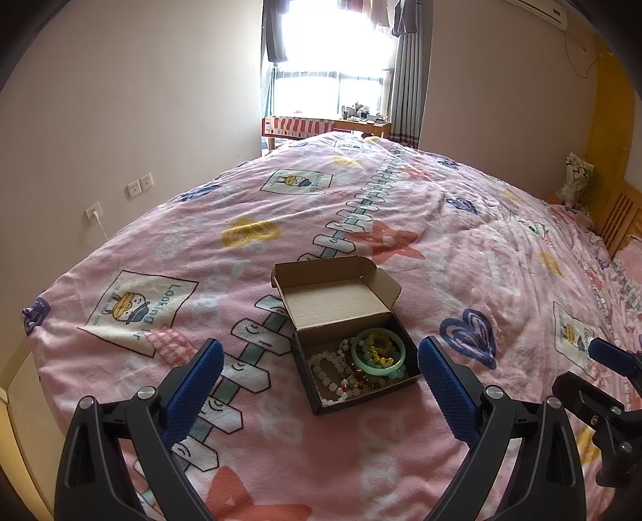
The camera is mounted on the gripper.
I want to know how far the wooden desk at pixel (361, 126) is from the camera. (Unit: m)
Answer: 1.769 metres
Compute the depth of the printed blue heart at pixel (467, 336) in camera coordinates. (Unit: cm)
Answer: 34.5 centimetres
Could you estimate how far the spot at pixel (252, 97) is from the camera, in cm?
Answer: 163.3 centimetres
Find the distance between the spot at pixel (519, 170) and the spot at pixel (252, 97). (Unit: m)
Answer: 2.270 metres
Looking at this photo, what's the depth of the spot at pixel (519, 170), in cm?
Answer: 132.7 centimetres
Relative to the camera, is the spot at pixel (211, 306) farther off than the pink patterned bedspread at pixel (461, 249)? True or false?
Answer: false
